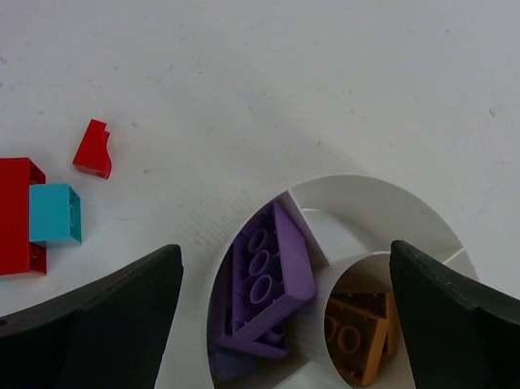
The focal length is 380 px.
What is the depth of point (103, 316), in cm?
9.0
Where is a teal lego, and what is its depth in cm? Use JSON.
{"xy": [55, 214], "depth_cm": 20.5}
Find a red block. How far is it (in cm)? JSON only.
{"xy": [13, 214], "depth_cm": 19.9}
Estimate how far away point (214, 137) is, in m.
0.277
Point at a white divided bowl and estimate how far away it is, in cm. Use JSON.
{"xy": [374, 194], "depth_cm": 21.4}
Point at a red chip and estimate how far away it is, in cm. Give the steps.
Pixel: (91, 150)
Opposite edges: (89, 173), (106, 124)
Span in the image = sqrt((106 - 89)**2 + (173 - 124)**2) = 52 px
Physical span ~ 3.3 cm
Depth = focal length * physical span / span in the image = 380 * 3.3 / 52 = 24.1 cm
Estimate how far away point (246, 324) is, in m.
0.154
